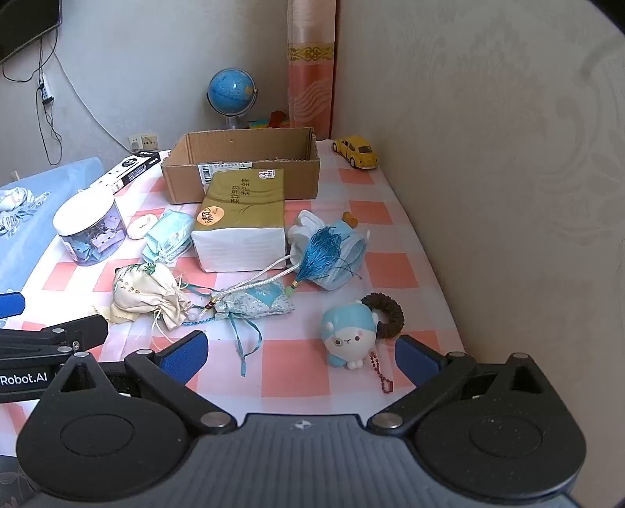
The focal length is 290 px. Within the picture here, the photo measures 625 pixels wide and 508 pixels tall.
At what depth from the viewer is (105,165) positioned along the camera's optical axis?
4.305 ft

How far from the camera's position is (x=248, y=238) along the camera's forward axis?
0.936 feet

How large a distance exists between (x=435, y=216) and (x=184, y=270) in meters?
0.311

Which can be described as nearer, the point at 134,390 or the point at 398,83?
the point at 134,390

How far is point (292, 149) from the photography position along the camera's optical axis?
488 millimetres

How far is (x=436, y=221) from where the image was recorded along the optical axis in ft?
1.083

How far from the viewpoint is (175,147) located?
408 mm

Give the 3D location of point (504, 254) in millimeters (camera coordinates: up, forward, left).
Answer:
(12, 210, -176)

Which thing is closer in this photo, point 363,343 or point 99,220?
point 363,343

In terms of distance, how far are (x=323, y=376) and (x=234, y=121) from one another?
1.234 metres

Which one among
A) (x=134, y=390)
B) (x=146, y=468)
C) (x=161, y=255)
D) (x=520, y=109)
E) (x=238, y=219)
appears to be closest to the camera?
(x=146, y=468)

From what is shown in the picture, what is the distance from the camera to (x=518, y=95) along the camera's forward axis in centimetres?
15.7

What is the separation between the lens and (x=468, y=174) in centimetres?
25.5

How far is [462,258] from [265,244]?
20.9 centimetres

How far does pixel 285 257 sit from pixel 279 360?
10.8cm

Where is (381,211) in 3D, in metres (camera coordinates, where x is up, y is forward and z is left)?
(0.082, 0.406, -0.114)

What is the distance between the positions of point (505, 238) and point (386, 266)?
145 mm

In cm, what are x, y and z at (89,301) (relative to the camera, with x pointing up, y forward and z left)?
(-4.1, 28.1, 25.6)

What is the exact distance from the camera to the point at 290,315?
27.9 cm

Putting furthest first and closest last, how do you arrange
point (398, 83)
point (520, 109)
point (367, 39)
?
point (367, 39) → point (398, 83) → point (520, 109)

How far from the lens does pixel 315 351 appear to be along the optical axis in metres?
0.250

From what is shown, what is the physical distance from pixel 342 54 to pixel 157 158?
2.048 feet

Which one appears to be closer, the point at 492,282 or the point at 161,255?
the point at 492,282
